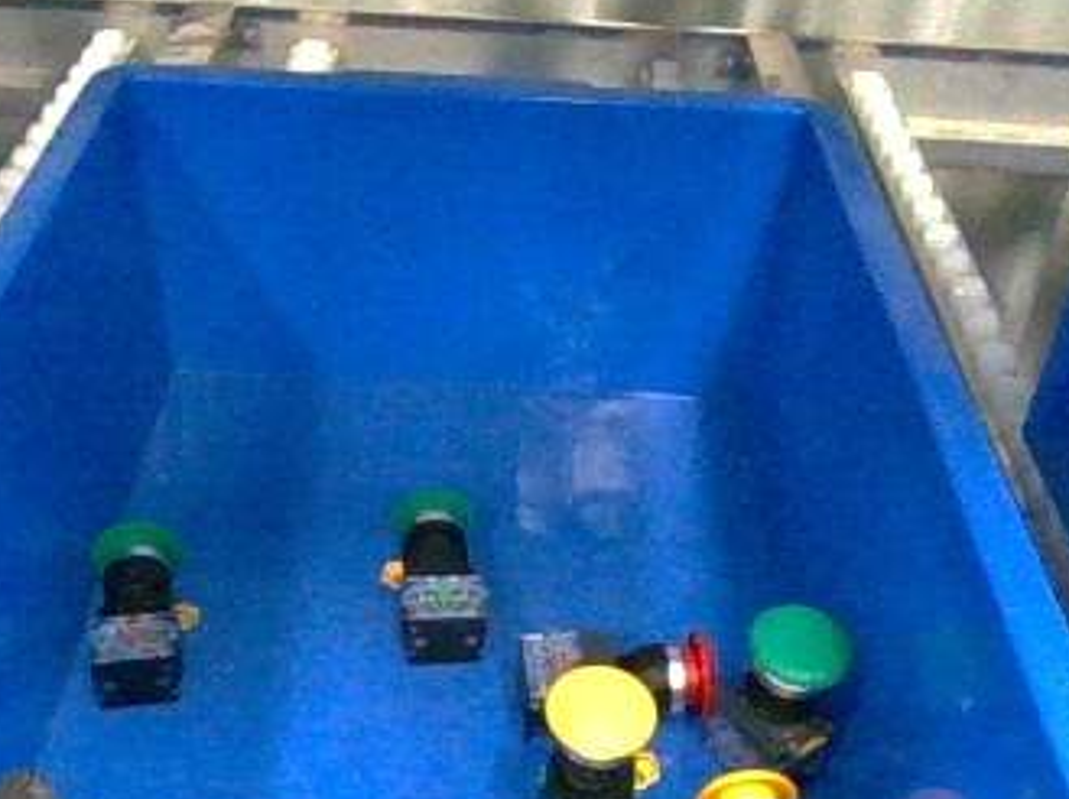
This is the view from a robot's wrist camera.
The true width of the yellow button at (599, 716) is 0.041 m.
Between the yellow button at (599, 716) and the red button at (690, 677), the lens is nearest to the yellow button.
